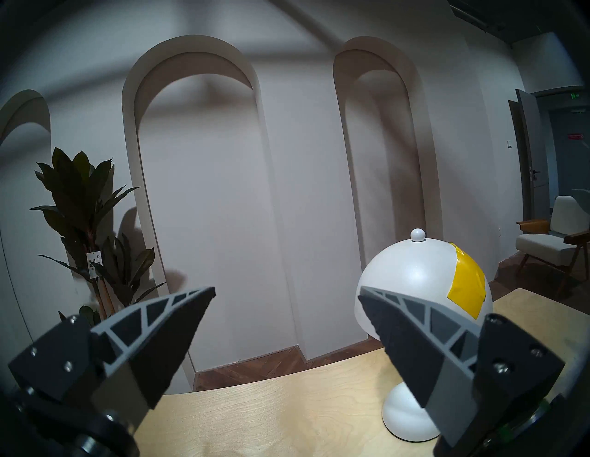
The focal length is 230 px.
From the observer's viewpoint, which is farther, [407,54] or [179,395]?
[407,54]

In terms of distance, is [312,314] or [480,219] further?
[480,219]

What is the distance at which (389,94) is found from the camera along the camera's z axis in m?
1.872

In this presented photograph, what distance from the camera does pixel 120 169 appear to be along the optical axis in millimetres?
1232

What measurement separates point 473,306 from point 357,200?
5.656 feet

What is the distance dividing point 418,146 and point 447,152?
10.77 inches

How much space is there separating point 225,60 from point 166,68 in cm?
41.7

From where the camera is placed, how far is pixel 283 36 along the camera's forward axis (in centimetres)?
142.2

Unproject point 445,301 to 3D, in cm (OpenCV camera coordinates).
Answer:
(15.6, 7.4, 21.4)

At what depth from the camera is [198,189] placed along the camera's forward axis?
1505mm

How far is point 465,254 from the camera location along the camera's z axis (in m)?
0.253

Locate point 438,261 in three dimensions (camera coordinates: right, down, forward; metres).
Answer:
(0.162, 0.035, 0.238)

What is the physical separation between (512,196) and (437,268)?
3.246 m

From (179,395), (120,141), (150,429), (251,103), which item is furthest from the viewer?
(251,103)

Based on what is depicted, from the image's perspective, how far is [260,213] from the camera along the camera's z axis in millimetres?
1630

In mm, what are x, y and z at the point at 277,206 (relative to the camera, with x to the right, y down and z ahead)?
(-117, -161, 1595)

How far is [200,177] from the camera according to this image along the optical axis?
1499 mm

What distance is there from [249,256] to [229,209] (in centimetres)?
37.4

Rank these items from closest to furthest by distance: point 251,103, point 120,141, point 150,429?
point 150,429, point 120,141, point 251,103

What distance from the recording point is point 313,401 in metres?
0.406

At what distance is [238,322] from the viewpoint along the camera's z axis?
166.7 centimetres

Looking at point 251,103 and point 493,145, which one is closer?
point 251,103

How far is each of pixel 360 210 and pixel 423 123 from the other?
3.334 feet
